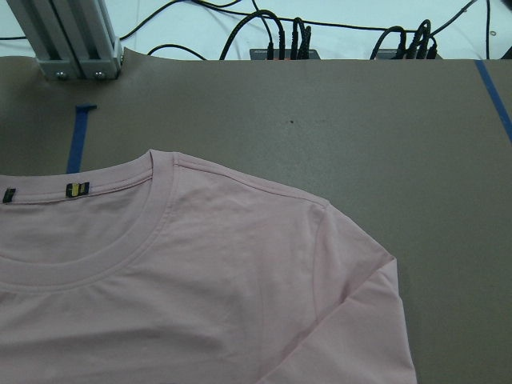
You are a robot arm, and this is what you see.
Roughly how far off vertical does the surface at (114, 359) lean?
90 deg
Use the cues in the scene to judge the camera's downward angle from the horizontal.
62 deg
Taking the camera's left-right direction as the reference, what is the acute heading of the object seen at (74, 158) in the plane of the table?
87 deg
